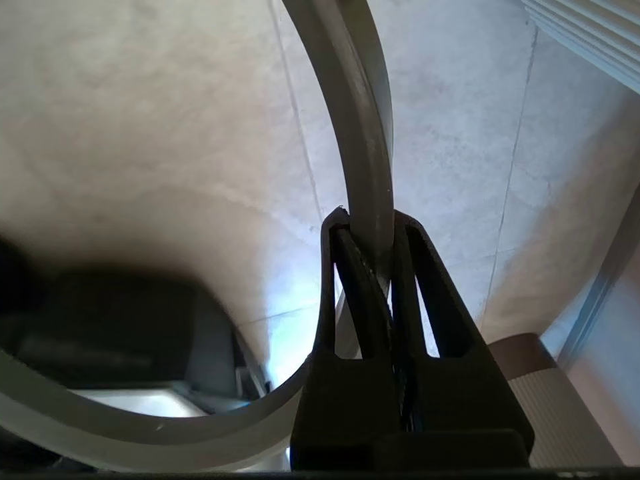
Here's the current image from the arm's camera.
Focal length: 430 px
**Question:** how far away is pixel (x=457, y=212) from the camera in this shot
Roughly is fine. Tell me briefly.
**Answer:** It's about 69 cm away.

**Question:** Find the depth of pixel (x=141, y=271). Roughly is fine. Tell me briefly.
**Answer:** 65 cm.

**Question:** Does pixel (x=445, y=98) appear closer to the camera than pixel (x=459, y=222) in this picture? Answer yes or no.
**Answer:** Yes

